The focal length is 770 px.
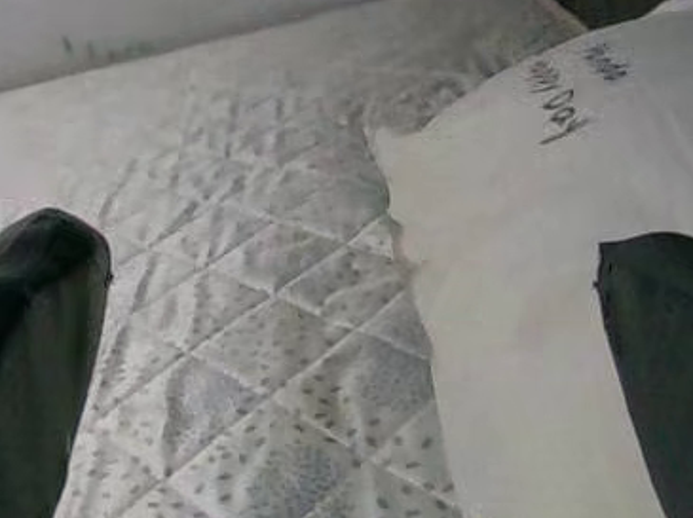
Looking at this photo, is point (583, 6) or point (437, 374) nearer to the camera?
point (437, 374)

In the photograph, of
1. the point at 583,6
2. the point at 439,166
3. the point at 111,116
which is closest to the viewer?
the point at 439,166

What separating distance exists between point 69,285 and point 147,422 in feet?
1.761

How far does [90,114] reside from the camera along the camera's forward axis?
4.038ft

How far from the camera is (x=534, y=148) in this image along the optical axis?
1.658 ft

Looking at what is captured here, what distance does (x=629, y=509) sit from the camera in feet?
1.018

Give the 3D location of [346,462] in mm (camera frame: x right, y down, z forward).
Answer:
(-1, 135, 526)

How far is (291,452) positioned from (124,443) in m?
0.133

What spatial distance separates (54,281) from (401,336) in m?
0.548

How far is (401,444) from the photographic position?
0.530 metres

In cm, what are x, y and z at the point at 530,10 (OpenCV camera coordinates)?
(27.6, -37.4, 117.0)

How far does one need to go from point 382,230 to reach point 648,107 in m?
0.329

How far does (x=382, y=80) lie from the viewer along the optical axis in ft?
3.536

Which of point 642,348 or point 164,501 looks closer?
point 642,348

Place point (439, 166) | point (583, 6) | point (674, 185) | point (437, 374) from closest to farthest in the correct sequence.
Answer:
point (674, 185), point (437, 374), point (439, 166), point (583, 6)

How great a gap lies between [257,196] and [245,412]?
341 millimetres

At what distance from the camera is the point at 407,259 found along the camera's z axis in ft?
1.985

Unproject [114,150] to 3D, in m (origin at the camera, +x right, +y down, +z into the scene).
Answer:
(-0.329, -0.153, 1.078)

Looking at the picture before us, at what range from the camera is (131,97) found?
126.0 centimetres

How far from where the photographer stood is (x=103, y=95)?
130.3 cm

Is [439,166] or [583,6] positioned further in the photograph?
[583,6]

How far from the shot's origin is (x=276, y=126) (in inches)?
40.30

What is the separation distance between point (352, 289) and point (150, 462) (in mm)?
228
